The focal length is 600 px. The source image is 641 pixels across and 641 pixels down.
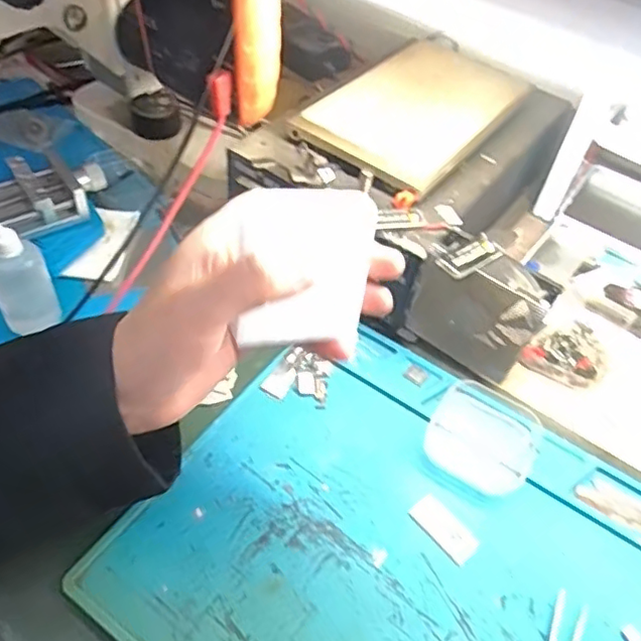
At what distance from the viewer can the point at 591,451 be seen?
39.1cm

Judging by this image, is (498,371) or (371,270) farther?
(498,371)

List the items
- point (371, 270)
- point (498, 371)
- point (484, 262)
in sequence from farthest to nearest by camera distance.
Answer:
1. point (498, 371)
2. point (484, 262)
3. point (371, 270)

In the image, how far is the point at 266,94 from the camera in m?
0.35

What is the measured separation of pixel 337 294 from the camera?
28.8 centimetres

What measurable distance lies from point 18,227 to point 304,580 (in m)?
0.31

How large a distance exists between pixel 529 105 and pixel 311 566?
0.39 metres

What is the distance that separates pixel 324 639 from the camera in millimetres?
304

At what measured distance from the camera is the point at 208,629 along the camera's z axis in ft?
0.99

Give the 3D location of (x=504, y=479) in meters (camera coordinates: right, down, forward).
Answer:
(0.112, 0.096, 0.361)

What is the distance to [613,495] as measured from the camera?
1.208 feet

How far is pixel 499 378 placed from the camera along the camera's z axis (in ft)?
1.34

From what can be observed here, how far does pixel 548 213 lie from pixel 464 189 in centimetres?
15.3

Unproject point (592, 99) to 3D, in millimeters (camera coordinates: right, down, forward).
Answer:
(205, -167, 451)

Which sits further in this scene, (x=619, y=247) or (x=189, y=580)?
(x=619, y=247)

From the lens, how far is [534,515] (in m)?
0.35

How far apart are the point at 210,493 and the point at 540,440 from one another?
20.9 centimetres

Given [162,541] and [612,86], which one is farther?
[612,86]

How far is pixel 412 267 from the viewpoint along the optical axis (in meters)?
0.38

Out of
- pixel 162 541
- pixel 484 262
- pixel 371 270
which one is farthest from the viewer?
pixel 484 262

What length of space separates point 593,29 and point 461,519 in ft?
1.10

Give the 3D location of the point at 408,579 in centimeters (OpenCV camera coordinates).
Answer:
(4.8, 14.2, 32.7)

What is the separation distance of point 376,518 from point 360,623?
57mm
